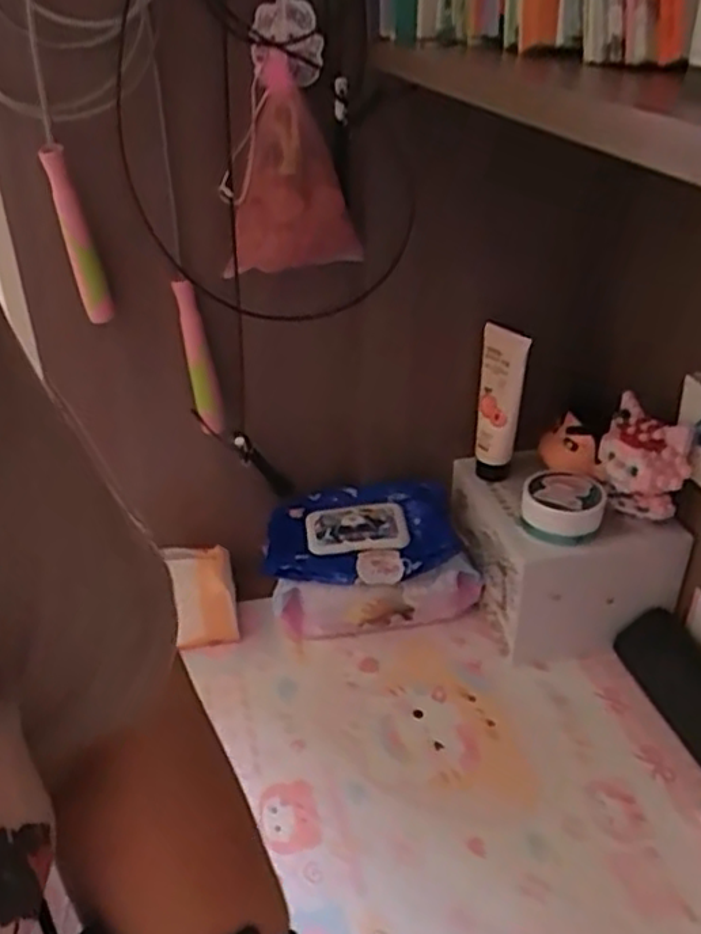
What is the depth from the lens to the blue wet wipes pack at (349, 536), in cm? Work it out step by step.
Opposite edges: (263, 564), (461, 542)
Real span across the view ≈ 19.6 cm
Span in pixels = √((461 - 263)² + (564 - 542)²) = 199 px
Focal length ≈ 810 px
Distance = focal length × real span / span in pixels = 810 × 19.6 / 199 = 79.8 cm
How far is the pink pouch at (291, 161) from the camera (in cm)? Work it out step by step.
Opposite edges: (274, 48), (282, 271)
Real span across the view ≈ 18.0 cm
Span in pixels = √((282 - 274)² + (271 - 48)²) = 223 px
Distance = focal length × real span / span in pixels = 810 × 18.0 / 223 = 65.4 cm
